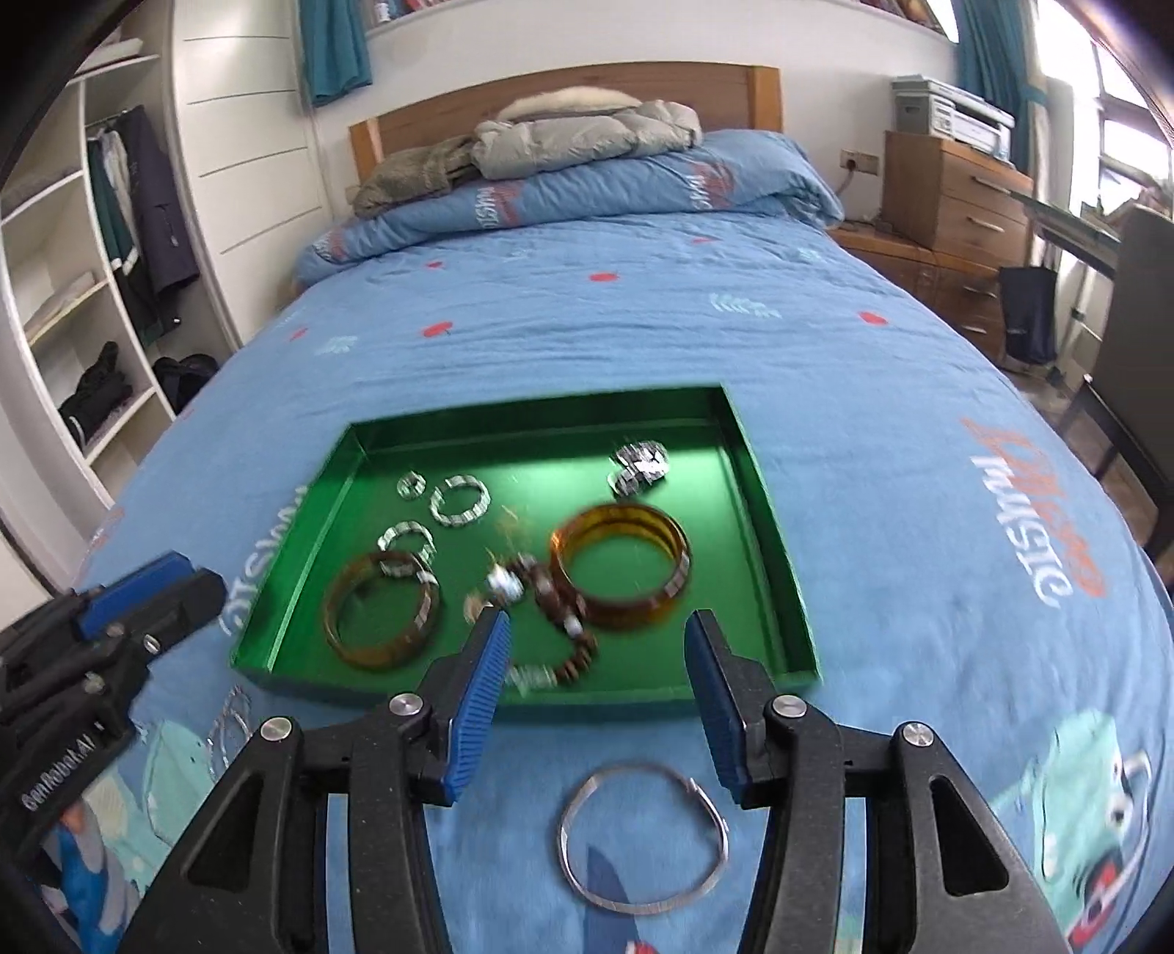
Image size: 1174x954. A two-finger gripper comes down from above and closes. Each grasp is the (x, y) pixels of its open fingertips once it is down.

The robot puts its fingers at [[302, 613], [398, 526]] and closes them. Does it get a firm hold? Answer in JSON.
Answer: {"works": false, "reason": "slips"}

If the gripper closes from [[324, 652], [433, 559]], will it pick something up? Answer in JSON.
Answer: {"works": true}

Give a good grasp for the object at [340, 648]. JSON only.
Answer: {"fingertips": [[327, 658], [437, 561]]}

